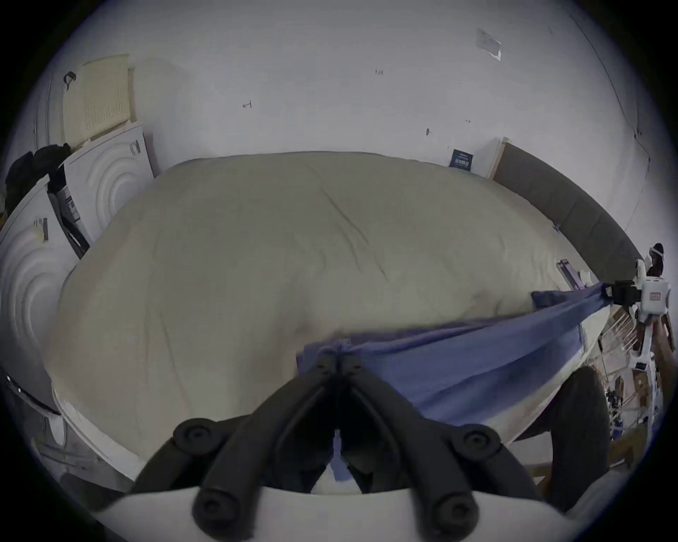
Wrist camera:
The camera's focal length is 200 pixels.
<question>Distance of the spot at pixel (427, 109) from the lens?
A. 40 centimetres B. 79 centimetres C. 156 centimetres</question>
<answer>B.</answer>
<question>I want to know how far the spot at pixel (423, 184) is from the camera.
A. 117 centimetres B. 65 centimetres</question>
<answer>B.</answer>
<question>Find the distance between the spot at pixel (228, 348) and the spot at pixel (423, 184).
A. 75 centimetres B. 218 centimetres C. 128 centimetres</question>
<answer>A.</answer>
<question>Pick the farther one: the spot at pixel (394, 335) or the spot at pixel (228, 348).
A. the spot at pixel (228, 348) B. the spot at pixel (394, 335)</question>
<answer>B.</answer>
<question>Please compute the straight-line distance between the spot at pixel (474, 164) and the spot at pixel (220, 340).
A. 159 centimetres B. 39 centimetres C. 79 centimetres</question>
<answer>A.</answer>
